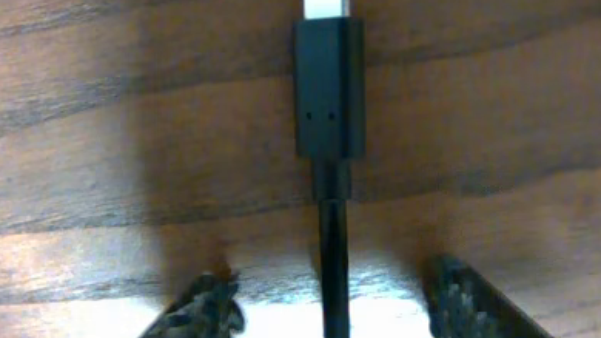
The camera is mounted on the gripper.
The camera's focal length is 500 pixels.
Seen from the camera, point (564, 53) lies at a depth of 8.2 cm.
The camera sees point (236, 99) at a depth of 8.6 cm.
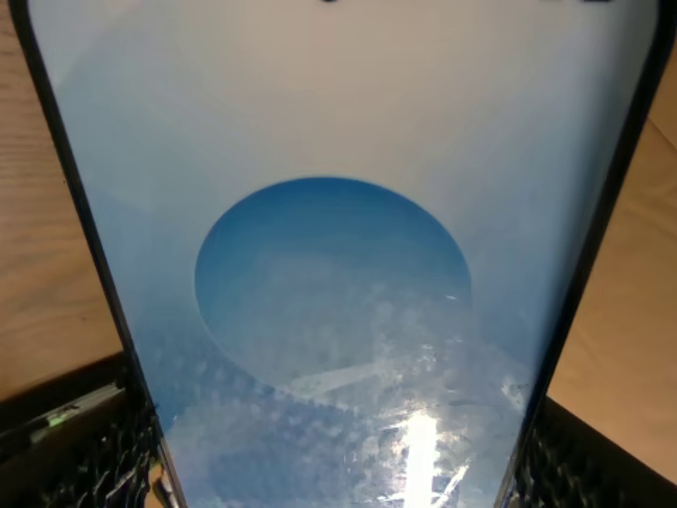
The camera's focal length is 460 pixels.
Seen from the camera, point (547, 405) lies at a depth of 8.4 cm.
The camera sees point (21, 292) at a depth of 19.5 cm.
